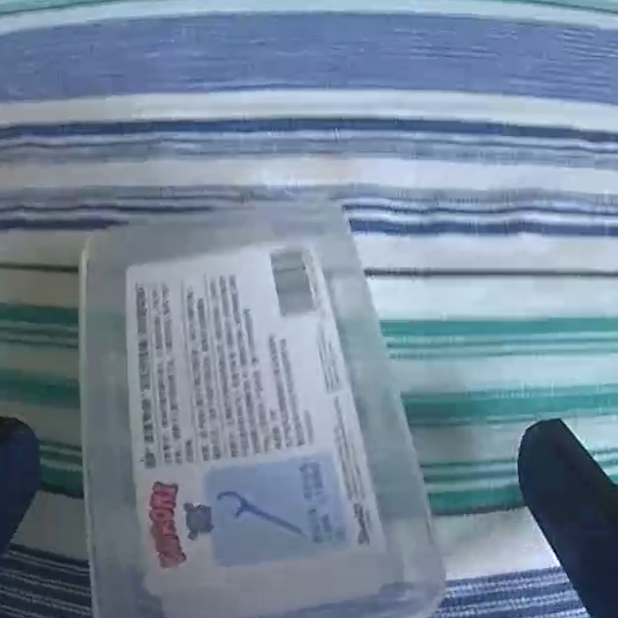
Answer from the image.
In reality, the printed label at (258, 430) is 5 centimeters wide.
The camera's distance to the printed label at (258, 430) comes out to 12 centimeters.
